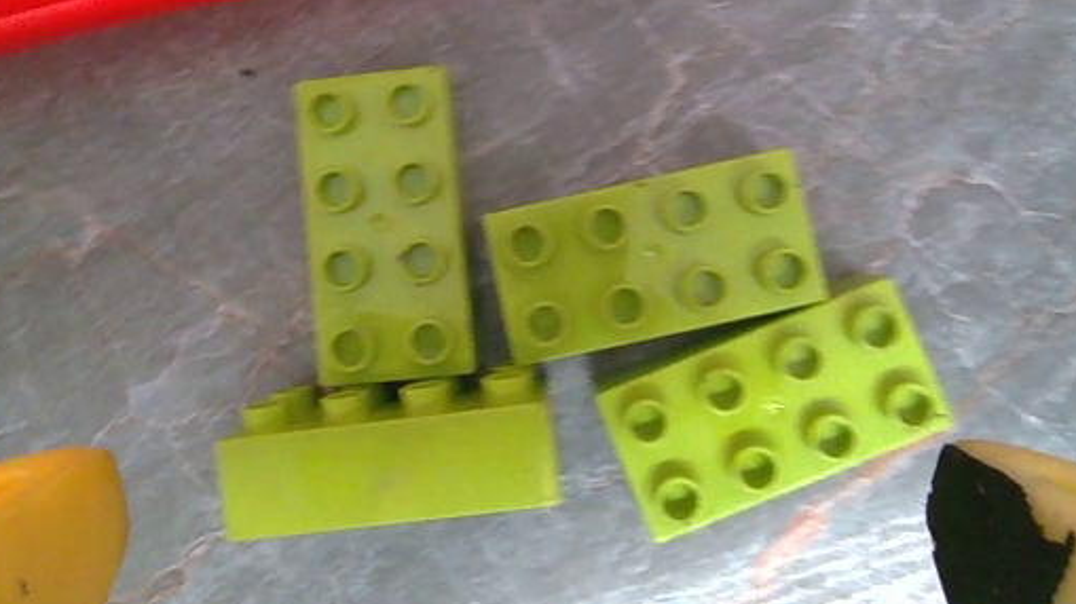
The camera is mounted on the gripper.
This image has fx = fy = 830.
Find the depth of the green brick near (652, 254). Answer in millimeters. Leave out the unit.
165

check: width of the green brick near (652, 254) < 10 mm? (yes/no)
No

